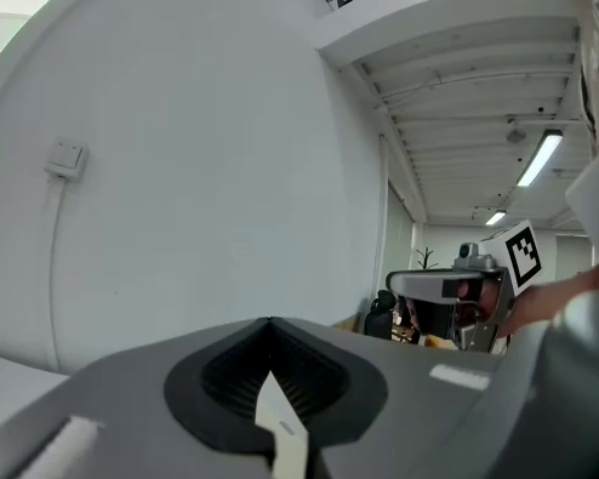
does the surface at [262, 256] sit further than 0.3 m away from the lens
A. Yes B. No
A
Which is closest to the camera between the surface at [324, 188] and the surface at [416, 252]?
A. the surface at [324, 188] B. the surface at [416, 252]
A
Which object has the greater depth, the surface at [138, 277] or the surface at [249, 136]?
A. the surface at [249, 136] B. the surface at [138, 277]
A
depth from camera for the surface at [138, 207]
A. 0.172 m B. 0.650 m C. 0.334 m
C
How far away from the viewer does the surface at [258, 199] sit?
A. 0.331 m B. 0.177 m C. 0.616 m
C
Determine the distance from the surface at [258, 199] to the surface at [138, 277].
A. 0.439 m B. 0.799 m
A
